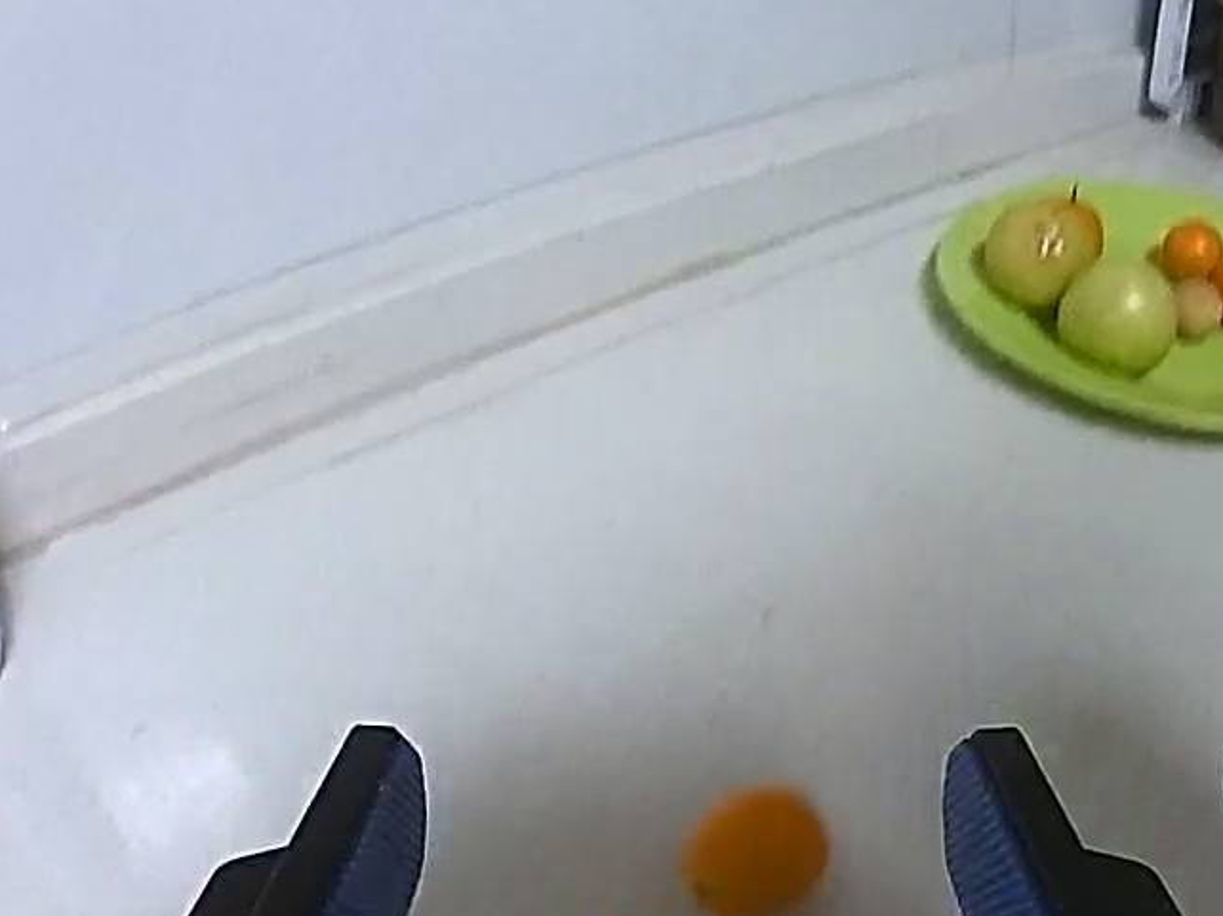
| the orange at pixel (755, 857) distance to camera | 27 centimeters |
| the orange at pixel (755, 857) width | 4 centimeters |
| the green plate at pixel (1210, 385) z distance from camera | 46 centimeters |
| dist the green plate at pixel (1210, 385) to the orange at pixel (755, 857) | 31 centimeters |
